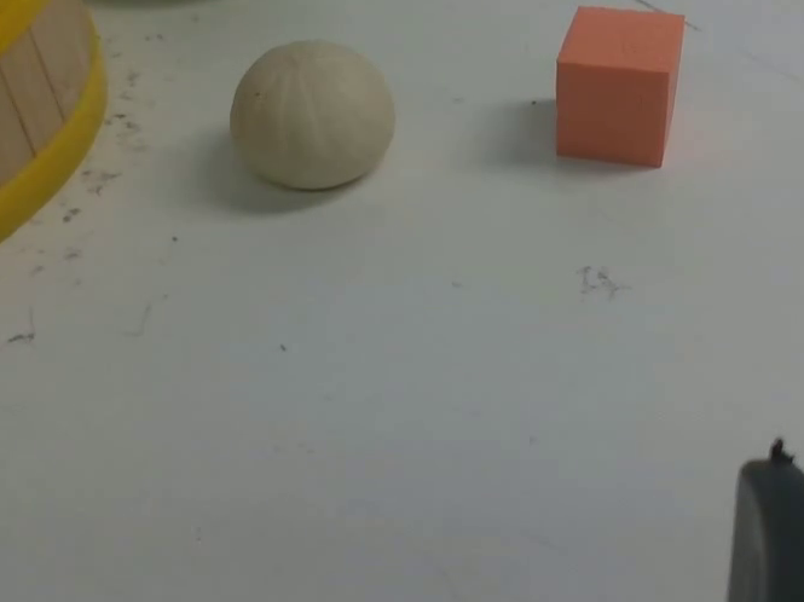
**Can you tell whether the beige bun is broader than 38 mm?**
Yes

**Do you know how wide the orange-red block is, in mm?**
36 mm

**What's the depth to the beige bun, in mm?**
326 mm

